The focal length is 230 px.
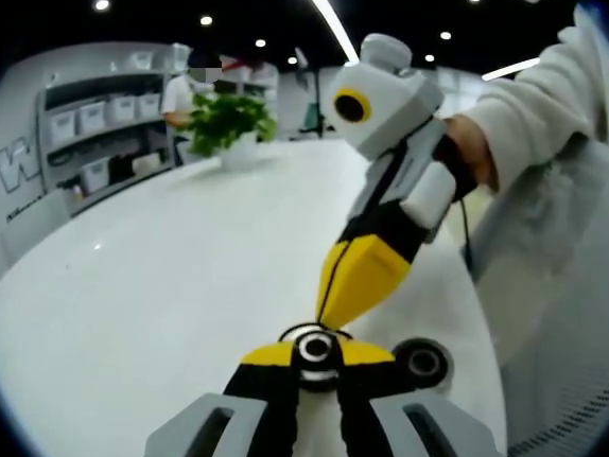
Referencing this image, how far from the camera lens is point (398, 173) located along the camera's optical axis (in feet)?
0.390

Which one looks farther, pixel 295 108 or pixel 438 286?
pixel 295 108

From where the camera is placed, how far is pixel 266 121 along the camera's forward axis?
2.292 feet

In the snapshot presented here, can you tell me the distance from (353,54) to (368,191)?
5235 mm

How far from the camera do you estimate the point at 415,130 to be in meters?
0.128

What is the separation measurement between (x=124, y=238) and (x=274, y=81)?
4.938 meters

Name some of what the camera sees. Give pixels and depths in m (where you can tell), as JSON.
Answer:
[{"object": "metal wheel", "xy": [317, 351], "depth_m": 0.118}, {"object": "rubber ring", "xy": [307, 329]}]

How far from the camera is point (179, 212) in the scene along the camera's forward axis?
41.3cm

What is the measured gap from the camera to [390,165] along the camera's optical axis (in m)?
0.145

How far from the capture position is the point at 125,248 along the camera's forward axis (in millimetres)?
289

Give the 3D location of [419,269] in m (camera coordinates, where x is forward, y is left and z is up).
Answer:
(0.208, -0.118, -0.042)

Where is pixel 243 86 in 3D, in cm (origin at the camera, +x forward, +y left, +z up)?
(319.7, 105.0, 242.9)

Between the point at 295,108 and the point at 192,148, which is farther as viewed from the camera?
the point at 295,108

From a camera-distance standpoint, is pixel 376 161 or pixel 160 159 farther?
pixel 160 159

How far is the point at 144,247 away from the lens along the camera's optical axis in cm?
29.0

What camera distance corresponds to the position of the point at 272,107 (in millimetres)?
4109

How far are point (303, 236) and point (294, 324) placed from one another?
5.57 inches

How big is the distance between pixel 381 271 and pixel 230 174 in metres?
0.705
